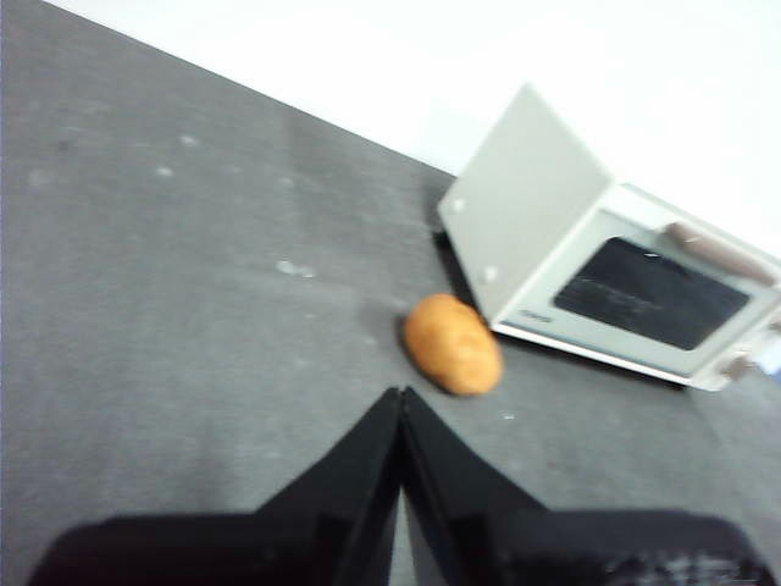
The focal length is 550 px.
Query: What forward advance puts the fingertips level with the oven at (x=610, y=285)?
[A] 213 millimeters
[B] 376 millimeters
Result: B
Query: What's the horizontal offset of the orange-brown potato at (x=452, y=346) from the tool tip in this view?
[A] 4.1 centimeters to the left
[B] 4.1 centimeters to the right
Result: B
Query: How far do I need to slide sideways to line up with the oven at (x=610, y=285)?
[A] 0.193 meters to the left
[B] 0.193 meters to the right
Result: B
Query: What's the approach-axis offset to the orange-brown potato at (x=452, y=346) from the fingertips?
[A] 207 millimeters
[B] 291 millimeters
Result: B
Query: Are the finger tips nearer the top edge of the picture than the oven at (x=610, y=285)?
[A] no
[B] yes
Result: A
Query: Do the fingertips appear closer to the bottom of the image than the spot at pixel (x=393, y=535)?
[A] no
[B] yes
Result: A
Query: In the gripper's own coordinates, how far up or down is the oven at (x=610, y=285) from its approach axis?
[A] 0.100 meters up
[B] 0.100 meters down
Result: B
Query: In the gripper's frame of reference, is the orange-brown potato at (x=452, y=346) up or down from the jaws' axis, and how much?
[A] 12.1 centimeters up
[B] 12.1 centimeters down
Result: B
